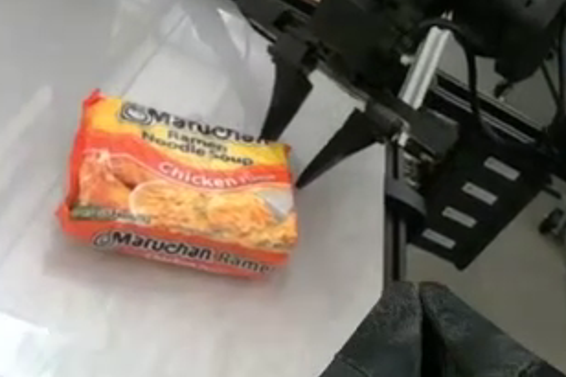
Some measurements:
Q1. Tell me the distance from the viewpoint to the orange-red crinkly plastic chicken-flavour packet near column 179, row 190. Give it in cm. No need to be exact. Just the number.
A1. 33

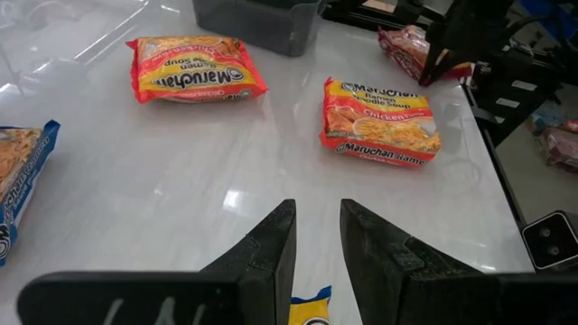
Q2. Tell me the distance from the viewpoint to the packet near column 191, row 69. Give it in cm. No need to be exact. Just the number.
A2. 31

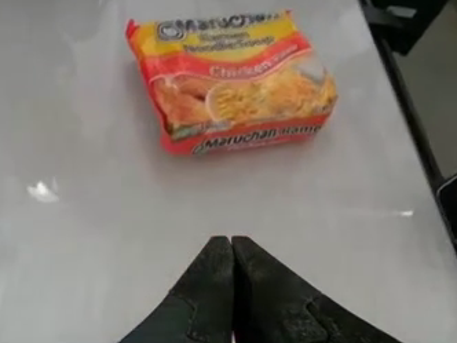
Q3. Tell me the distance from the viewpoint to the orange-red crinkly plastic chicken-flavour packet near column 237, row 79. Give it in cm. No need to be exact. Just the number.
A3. 30

